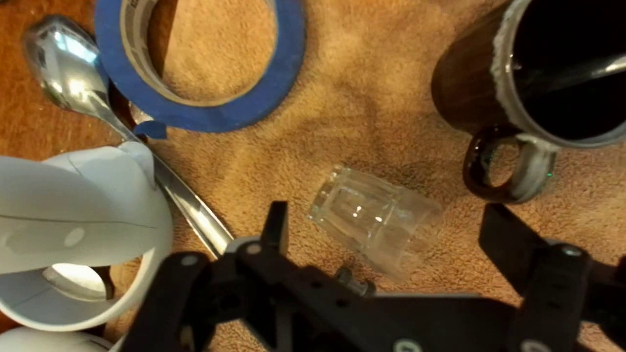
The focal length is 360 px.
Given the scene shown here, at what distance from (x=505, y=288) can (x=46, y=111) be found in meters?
0.306

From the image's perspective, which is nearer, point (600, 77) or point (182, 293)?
point (182, 293)

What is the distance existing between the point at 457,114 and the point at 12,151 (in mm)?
257

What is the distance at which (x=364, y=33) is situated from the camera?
21.6cm

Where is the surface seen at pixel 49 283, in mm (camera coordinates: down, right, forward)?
(62, -156, 210)

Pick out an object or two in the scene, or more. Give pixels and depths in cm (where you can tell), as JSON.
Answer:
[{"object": "wooden tabletop", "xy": [34, 124], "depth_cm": 21.0}, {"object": "white controller", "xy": [78, 196], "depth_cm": 14.3}, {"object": "silver spoon", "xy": [193, 203], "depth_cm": 21.4}, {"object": "clear cup", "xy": [372, 215]}, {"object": "mug", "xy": [462, 93], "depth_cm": 17.8}, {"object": "peach-tan cloth", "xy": [362, 112], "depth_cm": 22.1}]

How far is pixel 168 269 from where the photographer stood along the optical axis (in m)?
0.104

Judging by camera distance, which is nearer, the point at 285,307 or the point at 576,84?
the point at 285,307

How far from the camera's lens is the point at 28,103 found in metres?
0.208

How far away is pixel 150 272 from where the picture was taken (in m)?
0.191

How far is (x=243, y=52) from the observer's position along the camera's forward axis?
0.210 meters

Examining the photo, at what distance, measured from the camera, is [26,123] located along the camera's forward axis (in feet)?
0.687

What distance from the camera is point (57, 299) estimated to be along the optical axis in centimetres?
20.3

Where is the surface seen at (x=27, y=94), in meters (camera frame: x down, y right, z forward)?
(-0.048, -0.167, 0.208)

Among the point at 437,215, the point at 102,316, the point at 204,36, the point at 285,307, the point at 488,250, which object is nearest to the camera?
the point at 285,307

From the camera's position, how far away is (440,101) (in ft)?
0.692

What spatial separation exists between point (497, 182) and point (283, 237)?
16.2cm

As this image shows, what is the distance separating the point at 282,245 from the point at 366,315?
6.0 centimetres
